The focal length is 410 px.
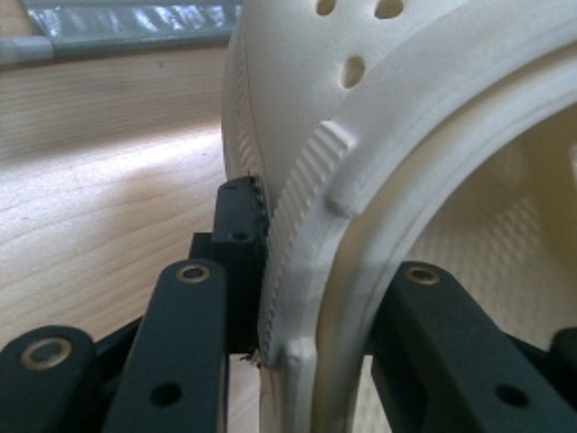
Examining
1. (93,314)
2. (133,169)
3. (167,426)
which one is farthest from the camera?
(133,169)

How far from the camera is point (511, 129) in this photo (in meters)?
0.071

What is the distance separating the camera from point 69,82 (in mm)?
212

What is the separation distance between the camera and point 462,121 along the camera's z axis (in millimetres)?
69

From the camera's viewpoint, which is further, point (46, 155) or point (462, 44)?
point (46, 155)

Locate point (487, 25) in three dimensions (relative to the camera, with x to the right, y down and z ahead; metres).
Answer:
(0.031, -0.030, 0.066)

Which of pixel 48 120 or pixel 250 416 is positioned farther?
pixel 250 416

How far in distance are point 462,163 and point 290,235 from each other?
0.031 metres

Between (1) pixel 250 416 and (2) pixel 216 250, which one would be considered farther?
(1) pixel 250 416

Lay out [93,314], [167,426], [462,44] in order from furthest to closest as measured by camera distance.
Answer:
[93,314], [462,44], [167,426]

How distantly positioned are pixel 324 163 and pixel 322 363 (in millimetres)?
37

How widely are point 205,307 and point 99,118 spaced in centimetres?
18.8

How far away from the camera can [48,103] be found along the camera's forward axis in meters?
0.202

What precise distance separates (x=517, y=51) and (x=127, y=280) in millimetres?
191

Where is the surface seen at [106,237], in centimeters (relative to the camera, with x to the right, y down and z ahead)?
(-9.4, 1.1, 20.4)

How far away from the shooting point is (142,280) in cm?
20.9

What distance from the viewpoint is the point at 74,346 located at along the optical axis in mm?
60

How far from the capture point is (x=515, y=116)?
0.229 ft

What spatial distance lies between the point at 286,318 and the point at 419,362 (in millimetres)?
23

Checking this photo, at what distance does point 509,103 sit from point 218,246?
5.8 centimetres

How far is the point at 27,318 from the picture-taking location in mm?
174

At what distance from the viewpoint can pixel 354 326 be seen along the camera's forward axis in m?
0.076

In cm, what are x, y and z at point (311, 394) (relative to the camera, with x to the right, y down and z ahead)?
(0.4, 3.3, 7.7)
